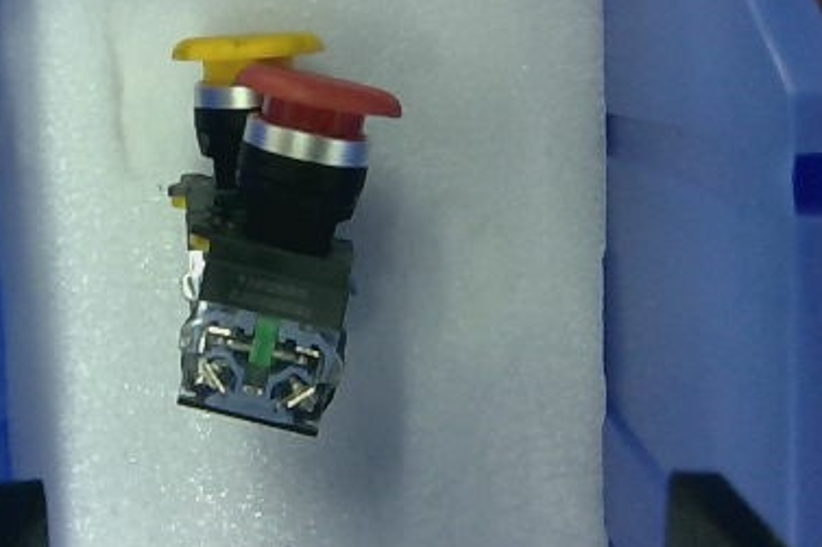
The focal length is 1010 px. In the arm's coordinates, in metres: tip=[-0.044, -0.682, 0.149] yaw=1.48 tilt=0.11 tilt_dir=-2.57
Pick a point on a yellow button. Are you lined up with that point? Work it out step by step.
Yellow button: at (223, 57)
Spot straight below the gripper: (347, 387)
Error right in the picture ≈ -0.028 m
Error up in the picture ≈ 0.075 m
Picture right, in the arm's axes = (cos(yaw), sin(yaw)) = (cos(1.48), sin(1.48)) = (0.091, 0.996)
Picture up, in the arm's axes = (-sin(yaw), cos(yaw)) = (-0.996, 0.091)
Move = error right × picture right + error up × picture up = -0.028 × (0.091, 0.996) + 0.075 × (-0.996, 0.091) = (-0.077, -0.021) m
New position = tip + move = (-0.044, -0.682) + (-0.077, -0.021) = (-0.121, -0.703) m
Distance to move = √((-0.077)² + (-0.021)²) = 0.080 m
Lined up (within 0.02 m)? 0.080 ≥ 0.02, so no
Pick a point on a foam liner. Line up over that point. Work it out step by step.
Foam liner: at (434, 526)
Spot straight below the gripper: (347, 387)
Error right in the picture ≈ 0.023 m
Error up in the picture ≈ -0.055 m
Picture right, in the arm's axes = (cos(yaw), sin(yaw)) = (cos(1.48), sin(1.48)) = (0.091, 0.996)
Picture up, in the arm's axes = (-sin(yaw), cos(yaw)) = (-0.996, 0.091)
Move = error right × picture right + error up × picture up = 0.023 × (0.091, 0.996) + (-0.055) × (-0.996, 0.091) = (0.057, 0.018) m
New position = tip + move = (-0.044, -0.682) + (0.057, 0.018) = (0.013, -0.664) m
Distance to move = √(0.057² + 0.018²) = 0.060 m
Lined up before the move (within 0.02 m)? 0.060 ≥ 0.02, so no
